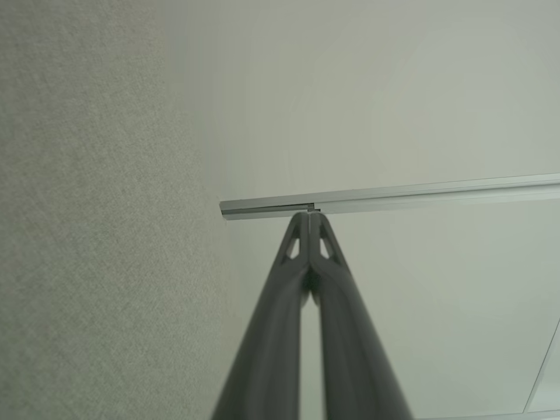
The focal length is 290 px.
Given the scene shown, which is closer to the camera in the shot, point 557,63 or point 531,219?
point 557,63

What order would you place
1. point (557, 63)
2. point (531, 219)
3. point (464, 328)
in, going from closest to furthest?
point (557, 63) → point (531, 219) → point (464, 328)

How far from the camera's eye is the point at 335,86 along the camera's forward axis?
1.692 ft

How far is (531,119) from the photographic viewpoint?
48.1cm

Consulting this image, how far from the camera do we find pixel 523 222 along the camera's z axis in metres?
0.588

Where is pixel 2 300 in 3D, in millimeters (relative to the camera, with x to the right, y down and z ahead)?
(-125, 41, 141)

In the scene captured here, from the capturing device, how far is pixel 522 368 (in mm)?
766

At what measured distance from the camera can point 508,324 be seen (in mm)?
703

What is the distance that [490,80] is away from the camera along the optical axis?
467mm

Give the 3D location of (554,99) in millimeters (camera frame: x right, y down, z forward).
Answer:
(513, -208, 458)

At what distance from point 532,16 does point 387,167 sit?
356mm

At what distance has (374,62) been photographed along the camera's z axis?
0.490m

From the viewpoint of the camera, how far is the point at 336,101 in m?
0.525

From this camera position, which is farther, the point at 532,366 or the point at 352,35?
the point at 532,366

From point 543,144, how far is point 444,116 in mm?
218

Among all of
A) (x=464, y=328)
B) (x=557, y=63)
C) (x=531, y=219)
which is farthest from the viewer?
(x=464, y=328)

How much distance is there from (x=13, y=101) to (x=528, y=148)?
73.1 cm

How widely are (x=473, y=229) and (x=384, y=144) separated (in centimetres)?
30.7

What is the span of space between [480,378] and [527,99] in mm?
801

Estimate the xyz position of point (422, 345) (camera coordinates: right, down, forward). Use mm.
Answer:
(399, 384, 769)

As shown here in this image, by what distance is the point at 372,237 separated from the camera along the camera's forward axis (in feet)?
2.175

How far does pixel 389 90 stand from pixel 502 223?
411mm

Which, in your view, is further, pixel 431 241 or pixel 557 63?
pixel 431 241
